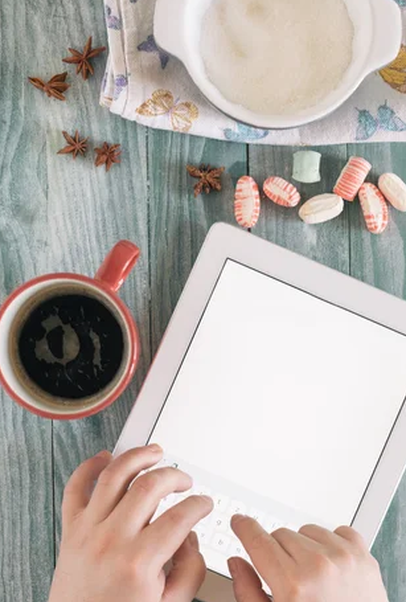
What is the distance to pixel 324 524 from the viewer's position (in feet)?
2.23

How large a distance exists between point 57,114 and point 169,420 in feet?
1.06

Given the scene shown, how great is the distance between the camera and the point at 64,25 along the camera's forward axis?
0.74 metres

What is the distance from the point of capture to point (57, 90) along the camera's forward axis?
731 millimetres

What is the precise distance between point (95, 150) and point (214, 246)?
0.16m

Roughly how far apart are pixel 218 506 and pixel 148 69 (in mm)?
420

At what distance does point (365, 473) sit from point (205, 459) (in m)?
0.15

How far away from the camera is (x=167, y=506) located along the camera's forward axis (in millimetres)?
667

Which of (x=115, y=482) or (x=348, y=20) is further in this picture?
(x=348, y=20)

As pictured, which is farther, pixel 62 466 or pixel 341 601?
pixel 62 466

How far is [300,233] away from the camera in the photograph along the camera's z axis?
0.74 meters

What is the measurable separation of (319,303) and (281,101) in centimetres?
19

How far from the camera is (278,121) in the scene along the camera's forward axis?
667 millimetres

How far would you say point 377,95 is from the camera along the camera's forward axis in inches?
28.4

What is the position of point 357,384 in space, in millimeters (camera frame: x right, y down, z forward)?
(145, 78, 687)

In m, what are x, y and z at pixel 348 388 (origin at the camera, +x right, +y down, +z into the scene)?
(0.14, 0.08, 0.69)

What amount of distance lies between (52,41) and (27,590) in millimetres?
545

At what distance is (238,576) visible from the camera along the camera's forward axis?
0.57 metres

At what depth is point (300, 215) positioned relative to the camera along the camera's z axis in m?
0.73

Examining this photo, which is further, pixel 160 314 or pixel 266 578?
pixel 160 314

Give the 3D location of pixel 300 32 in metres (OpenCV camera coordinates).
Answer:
(0.09, -0.25, 0.70)
